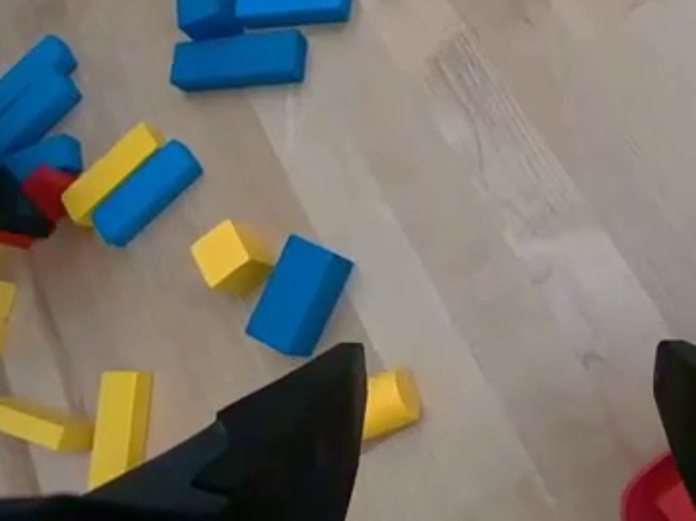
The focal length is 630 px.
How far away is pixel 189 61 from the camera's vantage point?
43.2 cm

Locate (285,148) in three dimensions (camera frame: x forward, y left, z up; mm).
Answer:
(405, 37, 70)

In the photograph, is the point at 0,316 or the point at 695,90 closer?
the point at 695,90

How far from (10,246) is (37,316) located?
0.059 metres

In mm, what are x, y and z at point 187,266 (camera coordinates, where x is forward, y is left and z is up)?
(417, 98, -4)

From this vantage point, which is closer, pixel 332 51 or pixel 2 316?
pixel 332 51

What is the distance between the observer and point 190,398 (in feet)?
1.301

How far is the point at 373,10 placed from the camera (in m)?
0.400

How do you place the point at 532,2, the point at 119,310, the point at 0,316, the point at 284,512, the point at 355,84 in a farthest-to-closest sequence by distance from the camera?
the point at 0,316 > the point at 119,310 > the point at 355,84 > the point at 532,2 > the point at 284,512

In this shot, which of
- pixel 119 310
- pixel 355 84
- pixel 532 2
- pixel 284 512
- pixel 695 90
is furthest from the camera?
pixel 119 310

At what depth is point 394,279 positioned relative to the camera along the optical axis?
0.358 metres

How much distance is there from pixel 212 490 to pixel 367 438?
277mm

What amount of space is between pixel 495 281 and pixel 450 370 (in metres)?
0.054

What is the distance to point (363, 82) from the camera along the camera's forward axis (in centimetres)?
39.2

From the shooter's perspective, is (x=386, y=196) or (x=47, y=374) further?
(x=47, y=374)

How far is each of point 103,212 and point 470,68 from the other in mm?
250

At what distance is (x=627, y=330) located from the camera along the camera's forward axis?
0.300 m

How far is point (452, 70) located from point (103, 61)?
0.262 meters

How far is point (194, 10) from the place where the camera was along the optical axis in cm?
42.1

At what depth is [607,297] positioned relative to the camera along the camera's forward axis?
0.307 metres

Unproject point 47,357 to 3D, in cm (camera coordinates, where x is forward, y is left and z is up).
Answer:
(44.7, 19.3, -6.3)

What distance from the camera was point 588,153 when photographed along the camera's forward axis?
0.325m

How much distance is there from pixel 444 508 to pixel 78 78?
1.287 ft
